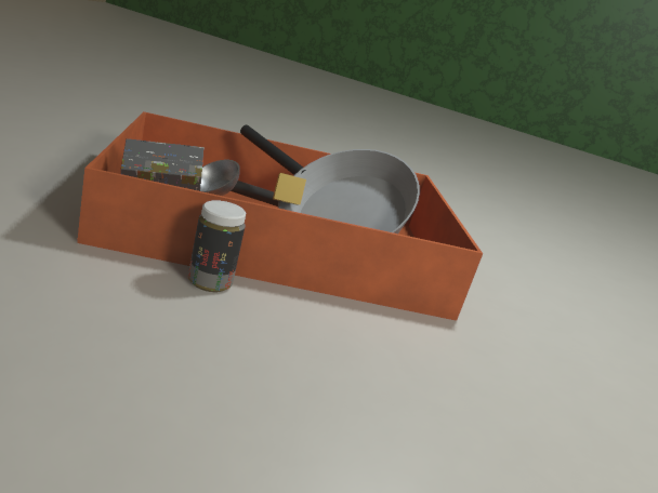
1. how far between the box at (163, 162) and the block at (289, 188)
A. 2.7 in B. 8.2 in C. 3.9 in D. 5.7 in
B.
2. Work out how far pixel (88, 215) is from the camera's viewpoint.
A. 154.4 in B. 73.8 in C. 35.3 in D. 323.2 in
C.
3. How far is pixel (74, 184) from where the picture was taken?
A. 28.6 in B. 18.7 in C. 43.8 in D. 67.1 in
C.
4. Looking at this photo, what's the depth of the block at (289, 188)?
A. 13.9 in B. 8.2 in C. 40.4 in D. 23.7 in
C.
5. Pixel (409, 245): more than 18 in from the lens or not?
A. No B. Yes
B.
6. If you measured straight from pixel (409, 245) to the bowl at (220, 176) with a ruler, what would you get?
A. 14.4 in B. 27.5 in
A.
